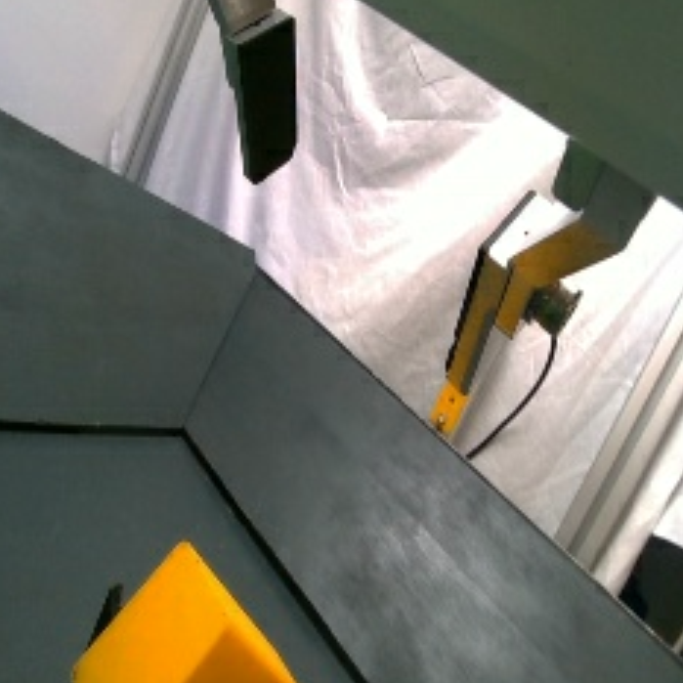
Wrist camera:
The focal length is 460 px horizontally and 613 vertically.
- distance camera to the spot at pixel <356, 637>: 15.7 in
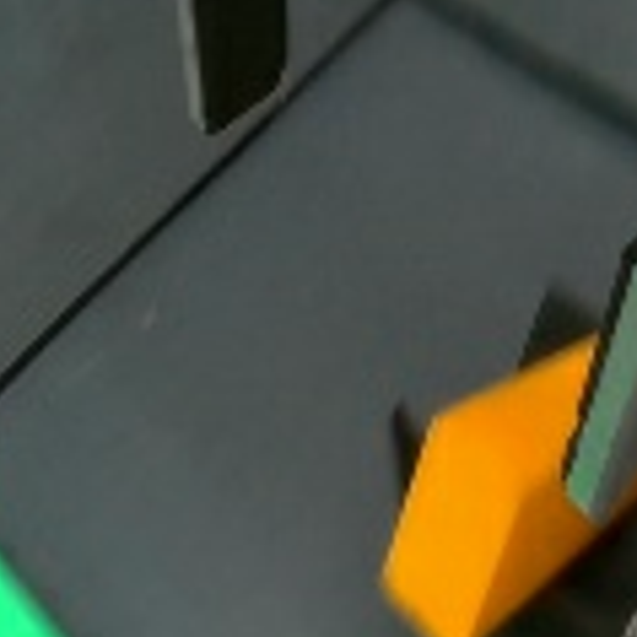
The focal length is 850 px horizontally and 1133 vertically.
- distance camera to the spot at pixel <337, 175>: 19.3 in
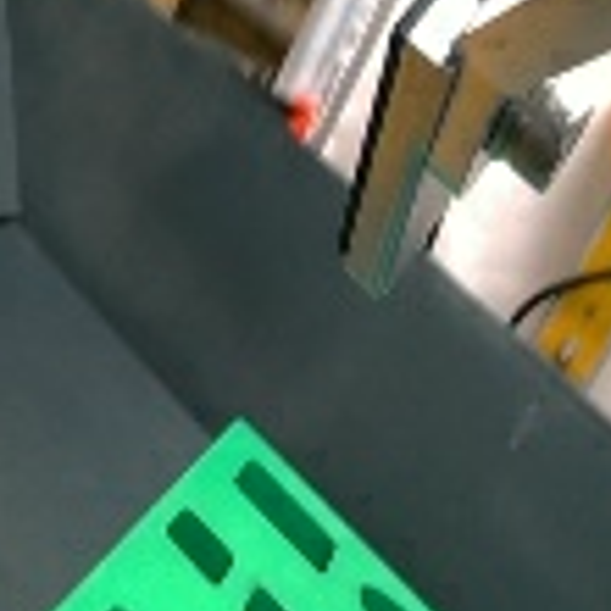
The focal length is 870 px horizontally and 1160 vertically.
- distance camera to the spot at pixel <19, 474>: 16.1 in
